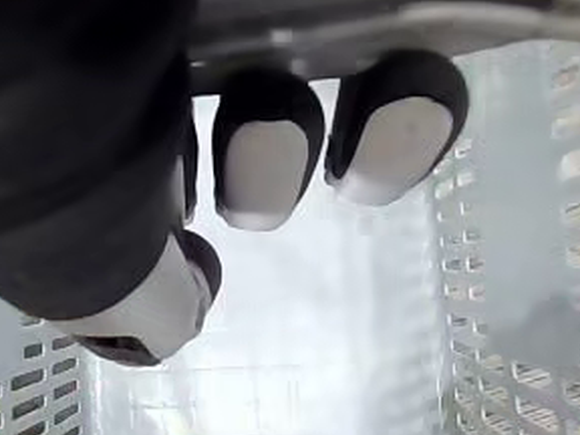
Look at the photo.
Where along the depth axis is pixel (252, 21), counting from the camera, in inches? 3.0 in
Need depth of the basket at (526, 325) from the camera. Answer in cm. 28.1 cm
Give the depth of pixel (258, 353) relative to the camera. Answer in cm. 38.8 cm
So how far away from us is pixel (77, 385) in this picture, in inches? 13.9 in
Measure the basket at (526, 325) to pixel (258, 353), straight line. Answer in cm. 16.2 cm
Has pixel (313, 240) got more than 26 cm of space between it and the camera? yes
